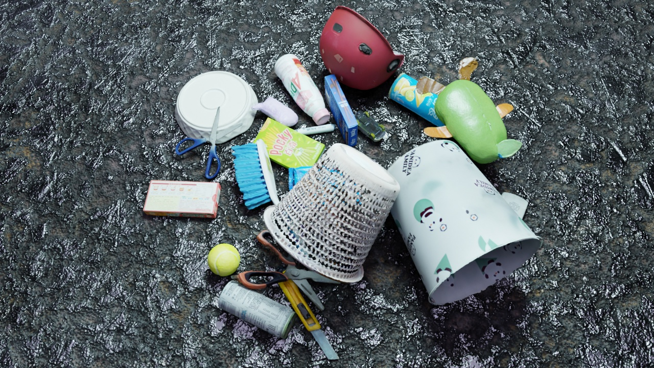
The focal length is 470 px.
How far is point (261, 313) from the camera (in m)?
0.880
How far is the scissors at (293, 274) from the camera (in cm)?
95.2
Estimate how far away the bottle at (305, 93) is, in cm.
115.1
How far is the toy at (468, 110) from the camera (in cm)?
100.9
